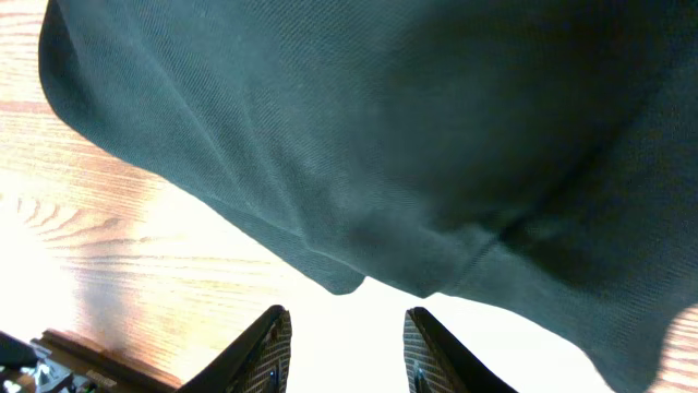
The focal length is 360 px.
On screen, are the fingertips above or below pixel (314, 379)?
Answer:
Above
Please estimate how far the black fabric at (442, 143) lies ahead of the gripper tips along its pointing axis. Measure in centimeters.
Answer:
7.1 centimeters
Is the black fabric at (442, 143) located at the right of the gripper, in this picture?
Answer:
Yes
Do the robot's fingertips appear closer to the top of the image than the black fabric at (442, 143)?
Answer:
No
